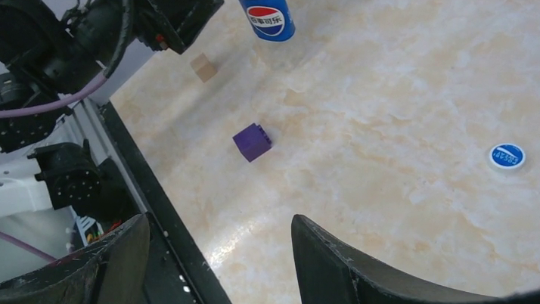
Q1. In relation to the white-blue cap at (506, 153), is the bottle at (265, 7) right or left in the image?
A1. left

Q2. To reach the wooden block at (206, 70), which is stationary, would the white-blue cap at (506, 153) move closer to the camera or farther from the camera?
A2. farther

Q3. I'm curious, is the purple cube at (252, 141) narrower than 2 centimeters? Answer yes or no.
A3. no

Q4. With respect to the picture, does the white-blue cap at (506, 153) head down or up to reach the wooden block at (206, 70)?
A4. up

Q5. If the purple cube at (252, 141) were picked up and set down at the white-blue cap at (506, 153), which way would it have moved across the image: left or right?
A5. right

